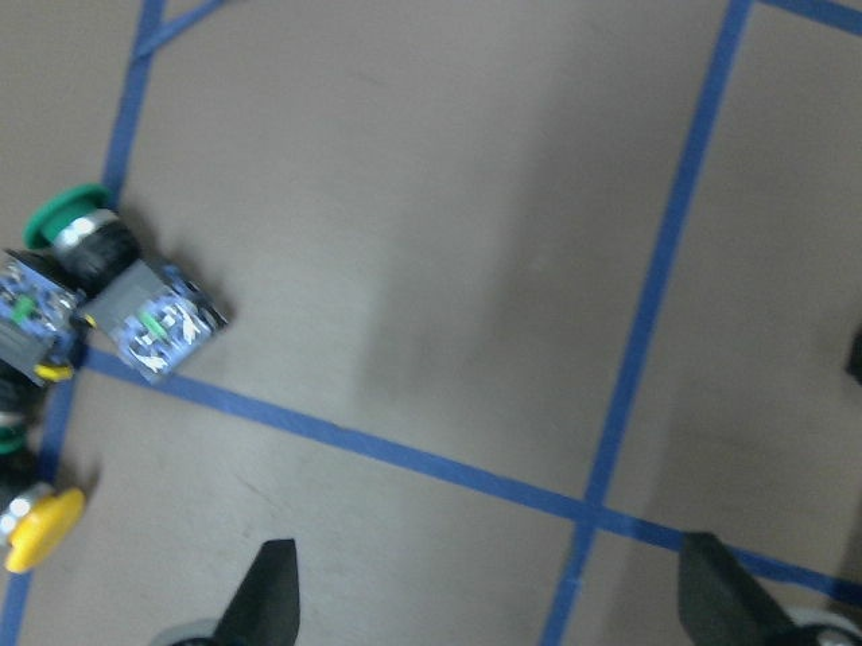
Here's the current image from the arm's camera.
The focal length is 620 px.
Right now, the yellow button at (55, 514) is 7.8 inches from the gripper tips.
